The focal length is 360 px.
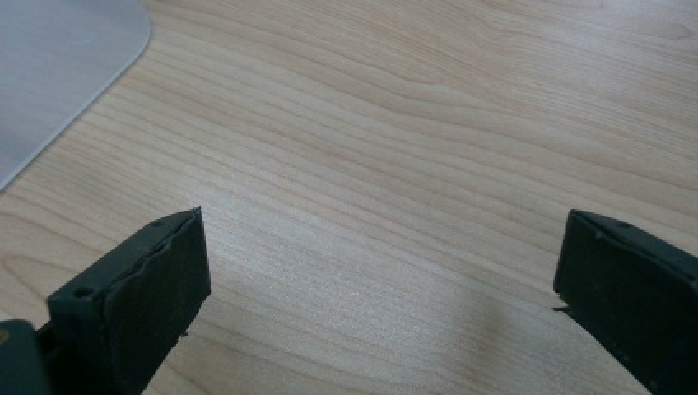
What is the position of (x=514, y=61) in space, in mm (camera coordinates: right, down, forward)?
(77, -63, 165)

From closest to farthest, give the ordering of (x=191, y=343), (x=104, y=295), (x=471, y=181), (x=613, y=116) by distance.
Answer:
(x=104, y=295), (x=191, y=343), (x=471, y=181), (x=613, y=116)

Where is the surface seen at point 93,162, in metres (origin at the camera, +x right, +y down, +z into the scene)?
(-0.091, -0.012, 0.126)

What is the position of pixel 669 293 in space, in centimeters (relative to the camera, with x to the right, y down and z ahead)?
(5.5, 1.7, 6.1)

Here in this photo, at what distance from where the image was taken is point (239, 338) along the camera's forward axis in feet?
0.343

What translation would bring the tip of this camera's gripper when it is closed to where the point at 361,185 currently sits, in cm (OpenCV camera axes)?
(-0.4, -1.1, 1.8)

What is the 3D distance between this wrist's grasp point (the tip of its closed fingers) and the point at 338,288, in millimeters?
25

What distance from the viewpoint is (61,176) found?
0.403ft

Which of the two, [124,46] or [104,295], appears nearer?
[104,295]

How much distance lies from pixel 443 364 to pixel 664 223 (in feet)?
0.336

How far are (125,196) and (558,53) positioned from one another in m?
0.195

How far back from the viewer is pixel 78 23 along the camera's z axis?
0.502ft

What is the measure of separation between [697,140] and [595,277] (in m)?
0.128

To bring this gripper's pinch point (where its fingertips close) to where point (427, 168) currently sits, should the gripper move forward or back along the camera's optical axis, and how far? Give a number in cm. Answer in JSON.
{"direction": "forward", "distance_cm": 2.3}

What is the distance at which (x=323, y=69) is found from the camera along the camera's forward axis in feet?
0.504

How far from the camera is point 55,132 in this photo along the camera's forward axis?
0.129 metres

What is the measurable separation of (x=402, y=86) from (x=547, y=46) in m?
0.079

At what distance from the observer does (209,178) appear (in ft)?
0.416

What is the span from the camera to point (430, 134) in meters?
0.143

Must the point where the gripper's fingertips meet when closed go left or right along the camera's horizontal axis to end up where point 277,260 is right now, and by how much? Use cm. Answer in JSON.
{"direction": "left", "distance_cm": 3.2}

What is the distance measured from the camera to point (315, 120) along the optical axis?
14.1cm

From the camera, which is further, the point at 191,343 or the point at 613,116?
the point at 613,116

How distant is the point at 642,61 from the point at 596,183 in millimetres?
82

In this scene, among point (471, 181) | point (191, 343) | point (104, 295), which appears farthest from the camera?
point (471, 181)

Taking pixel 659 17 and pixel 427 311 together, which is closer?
pixel 427 311

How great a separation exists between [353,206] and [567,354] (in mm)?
82

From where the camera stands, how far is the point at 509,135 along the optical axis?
14.6 centimetres
